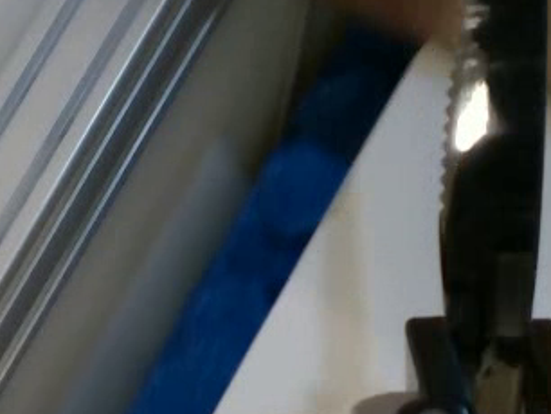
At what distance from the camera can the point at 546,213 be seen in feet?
1.442

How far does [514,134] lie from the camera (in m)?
0.150

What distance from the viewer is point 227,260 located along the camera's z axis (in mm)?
704

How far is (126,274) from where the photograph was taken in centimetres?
69.7

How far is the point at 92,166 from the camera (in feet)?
1.722

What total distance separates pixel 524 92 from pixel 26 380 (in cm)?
54.8

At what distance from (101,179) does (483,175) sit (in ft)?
1.311

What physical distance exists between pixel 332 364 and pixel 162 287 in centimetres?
31.1

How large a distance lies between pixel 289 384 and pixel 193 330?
24.5 cm

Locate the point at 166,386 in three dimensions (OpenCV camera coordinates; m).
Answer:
(-0.068, 0.113, 0.688)

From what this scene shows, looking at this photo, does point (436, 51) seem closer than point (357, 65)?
Yes

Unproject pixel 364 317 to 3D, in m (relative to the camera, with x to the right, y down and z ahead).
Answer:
(0.037, 0.046, 0.450)

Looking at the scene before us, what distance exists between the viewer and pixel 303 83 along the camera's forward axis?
0.779m

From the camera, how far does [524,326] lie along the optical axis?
0.544 feet

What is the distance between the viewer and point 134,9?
530mm

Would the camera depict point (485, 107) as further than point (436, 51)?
No

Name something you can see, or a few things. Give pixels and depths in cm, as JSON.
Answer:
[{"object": "serrated blade", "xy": [503, 85], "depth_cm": 14.8}]
